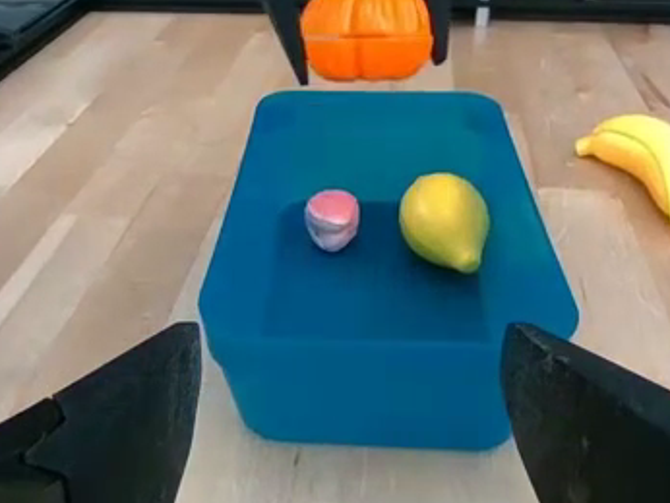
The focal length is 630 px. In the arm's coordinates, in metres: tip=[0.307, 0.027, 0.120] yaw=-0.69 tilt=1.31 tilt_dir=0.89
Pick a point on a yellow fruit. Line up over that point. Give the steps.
Yellow fruit: pixel (444, 217)
Spot straight below the gripper: below the image
Gap right in the image: about 0.056 m
Gap up in the image: about 0.174 m
Image right, in the arm's axes = (cos(yaw), sin(yaw)) = (cos(-0.69), sin(-0.69)) = (0.771, -0.637)
Image up, in the arm's axes = (-sin(yaw), cos(yaw)) = (0.637, 0.771)
Move = gap right * image right + gap up * image up = 0.056 * (0.771, -0.637) + 0.174 * (0.637, 0.771) = (0.154, 0.098) m
New position = tip + move = (0.307, 0.027) + (0.154, 0.098) = (0.461, 0.125) m
Length of the move = sqrt(0.154^2 + 0.098^2) = 0.183 m
Lined up already (within 0.02 m)? 0.183 >= 0.02, so no
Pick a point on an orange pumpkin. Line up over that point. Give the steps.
Orange pumpkin: pixel (366, 35)
Spot straight below the gripper: below the image
Gap right in the image: about 0.014 m
Gap up in the image: about 0.157 m
Image right, in the arm's axes = (cos(yaw), sin(yaw)) = (cos(-0.69), sin(-0.69)) = (0.771, -0.637)
Image up, in the arm's axes = (-sin(yaw), cos(yaw)) = (0.637, 0.771)
Move = gap right * image right + gap up * image up = 0.014 * (0.771, -0.637) + 0.157 * (0.637, 0.771) = (0.111, 0.112) m
New position = tip + move = (0.307, 0.027) + (0.111, 0.112) = (0.418, 0.139) m
Length of the move = sqrt(0.111^2 + 0.112^2) = 0.158 m
Lined up already (within 0.02 m)? 0.158 >= 0.02, so no
